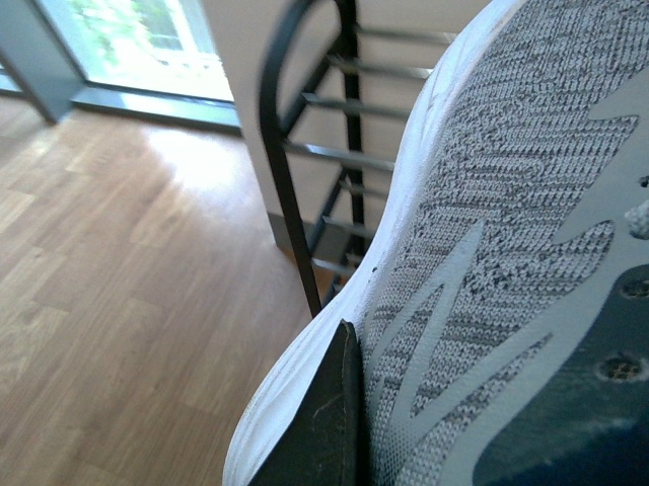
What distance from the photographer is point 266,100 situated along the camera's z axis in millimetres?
263

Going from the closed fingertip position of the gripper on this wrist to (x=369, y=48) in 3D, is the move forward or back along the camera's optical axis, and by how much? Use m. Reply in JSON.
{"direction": "forward", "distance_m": 0.287}

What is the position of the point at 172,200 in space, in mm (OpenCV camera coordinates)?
(-352, -111, 940)

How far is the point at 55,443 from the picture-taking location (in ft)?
2.08

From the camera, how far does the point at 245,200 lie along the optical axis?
91.5cm

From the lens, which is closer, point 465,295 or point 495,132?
point 465,295

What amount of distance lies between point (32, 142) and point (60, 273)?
52.9 centimetres

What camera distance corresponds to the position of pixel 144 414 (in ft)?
2.12

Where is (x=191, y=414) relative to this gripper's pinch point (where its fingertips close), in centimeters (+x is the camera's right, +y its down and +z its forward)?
(-22.1, 24.3, 54.0)

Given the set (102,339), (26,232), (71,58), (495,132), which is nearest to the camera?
(495,132)

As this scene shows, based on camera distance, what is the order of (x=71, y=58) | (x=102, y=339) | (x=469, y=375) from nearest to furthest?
(x=469, y=375) < (x=102, y=339) < (x=71, y=58)

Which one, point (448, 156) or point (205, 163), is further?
point (205, 163)

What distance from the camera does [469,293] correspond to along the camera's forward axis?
0.07 m

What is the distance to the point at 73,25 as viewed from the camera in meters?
1.12

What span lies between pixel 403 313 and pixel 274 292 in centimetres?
70.0

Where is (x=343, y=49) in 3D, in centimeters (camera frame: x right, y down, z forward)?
(1.7, -17.9, 36.2)

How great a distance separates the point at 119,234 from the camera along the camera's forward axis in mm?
899

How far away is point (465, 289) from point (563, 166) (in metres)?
0.03

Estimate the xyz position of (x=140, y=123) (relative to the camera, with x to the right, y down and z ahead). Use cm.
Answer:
(-52.0, -35.7, 114.0)

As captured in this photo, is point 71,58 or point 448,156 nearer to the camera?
point 448,156

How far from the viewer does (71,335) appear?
75.2cm

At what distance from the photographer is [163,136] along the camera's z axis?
1.09 metres

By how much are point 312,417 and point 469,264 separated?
0.04 metres

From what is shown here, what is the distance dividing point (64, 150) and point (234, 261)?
666 mm

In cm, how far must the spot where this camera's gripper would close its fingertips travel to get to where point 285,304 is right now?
65.9

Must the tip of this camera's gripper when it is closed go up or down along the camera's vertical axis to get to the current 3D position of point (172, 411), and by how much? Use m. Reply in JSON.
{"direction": "down", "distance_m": 0.241}
